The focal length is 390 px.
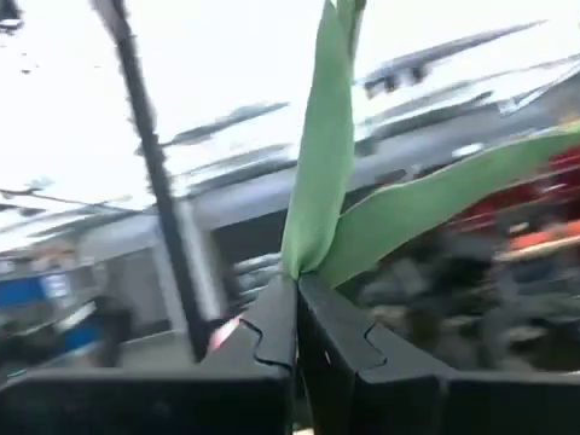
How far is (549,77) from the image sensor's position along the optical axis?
4.609 m

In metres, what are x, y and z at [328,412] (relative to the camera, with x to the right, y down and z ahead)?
(0.007, 0.038, 0.076)

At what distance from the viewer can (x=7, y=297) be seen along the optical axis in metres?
3.081

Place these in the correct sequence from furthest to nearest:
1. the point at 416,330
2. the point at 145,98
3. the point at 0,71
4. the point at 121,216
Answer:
1. the point at 121,216
2. the point at 0,71
3. the point at 145,98
4. the point at 416,330

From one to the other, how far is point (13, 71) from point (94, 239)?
177.5cm

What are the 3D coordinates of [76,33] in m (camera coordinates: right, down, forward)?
(-1.555, -1.344, 2.725)

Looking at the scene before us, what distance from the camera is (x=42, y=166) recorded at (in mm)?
3489

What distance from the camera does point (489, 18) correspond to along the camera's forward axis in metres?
4.075

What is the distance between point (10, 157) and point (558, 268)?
481.1cm

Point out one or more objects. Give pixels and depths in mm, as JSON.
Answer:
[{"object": "pink tulip", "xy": [322, 169], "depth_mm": 115}]

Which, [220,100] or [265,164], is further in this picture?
[265,164]

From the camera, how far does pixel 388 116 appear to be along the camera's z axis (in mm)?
4910

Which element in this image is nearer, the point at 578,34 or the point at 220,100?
the point at 220,100

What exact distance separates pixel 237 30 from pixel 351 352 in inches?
139.24

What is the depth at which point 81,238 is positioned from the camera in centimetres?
389.2

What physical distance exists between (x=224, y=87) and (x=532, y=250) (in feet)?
9.250

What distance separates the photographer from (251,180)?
4246 mm

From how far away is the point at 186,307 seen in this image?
64.0 centimetres
